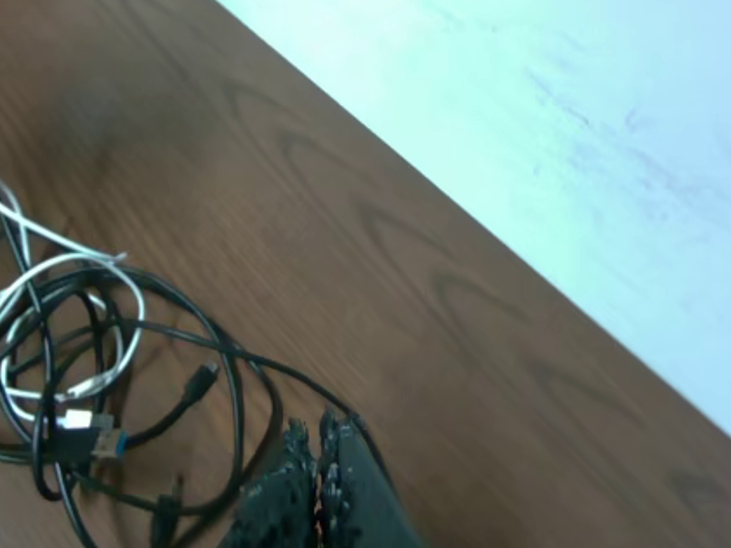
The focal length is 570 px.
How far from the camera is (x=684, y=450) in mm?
487

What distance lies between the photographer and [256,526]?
0.07 m

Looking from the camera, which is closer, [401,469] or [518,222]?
[401,469]

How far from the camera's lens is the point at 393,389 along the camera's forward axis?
41.0 cm

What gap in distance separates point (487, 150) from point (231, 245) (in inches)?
10.22

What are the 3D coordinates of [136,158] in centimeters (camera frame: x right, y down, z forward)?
(-19.1, -9.6, 45.1)

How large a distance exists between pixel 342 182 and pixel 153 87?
0.20m

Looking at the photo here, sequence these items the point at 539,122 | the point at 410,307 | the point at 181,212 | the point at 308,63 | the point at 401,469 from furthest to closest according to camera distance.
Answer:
1. the point at 308,63
2. the point at 539,122
3. the point at 410,307
4. the point at 181,212
5. the point at 401,469

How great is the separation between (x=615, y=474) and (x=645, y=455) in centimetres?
4.2

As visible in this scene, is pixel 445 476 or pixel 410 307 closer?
pixel 445 476

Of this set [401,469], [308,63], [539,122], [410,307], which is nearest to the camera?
[401,469]

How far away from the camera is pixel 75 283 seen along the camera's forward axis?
0.36 metres

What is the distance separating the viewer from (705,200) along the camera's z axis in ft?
1.49

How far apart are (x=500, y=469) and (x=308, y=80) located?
444mm

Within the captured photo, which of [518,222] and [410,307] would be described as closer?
[410,307]

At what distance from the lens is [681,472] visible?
1.541 ft

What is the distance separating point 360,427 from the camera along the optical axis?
38.0 centimetres

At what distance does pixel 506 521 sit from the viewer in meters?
0.38

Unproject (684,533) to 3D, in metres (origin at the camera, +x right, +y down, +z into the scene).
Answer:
(0.231, 0.189, 0.433)

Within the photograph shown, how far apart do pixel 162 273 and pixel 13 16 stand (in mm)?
331

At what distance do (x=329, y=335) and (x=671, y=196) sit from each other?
29.2 cm

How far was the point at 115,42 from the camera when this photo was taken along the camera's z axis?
537 millimetres

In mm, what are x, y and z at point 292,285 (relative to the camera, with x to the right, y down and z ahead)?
(-57, 9, 433)
